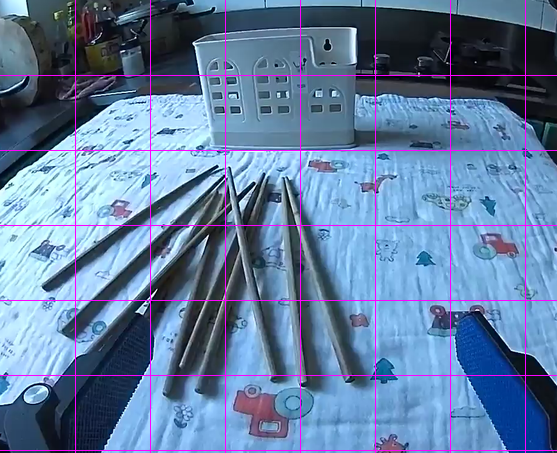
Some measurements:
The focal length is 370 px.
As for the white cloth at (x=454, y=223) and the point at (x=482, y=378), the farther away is the white cloth at (x=454, y=223).
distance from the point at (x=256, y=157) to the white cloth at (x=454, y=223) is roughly 24.4 cm
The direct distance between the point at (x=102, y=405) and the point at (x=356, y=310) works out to 20.2 cm.
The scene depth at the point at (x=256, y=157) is 44.9 cm.
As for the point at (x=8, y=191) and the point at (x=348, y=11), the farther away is the point at (x=348, y=11).
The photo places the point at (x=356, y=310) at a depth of 25.3 cm.
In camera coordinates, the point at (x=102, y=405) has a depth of 7.5 cm.
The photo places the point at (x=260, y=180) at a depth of 38.8 cm.
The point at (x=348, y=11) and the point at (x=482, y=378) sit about 123.6 cm from each other.
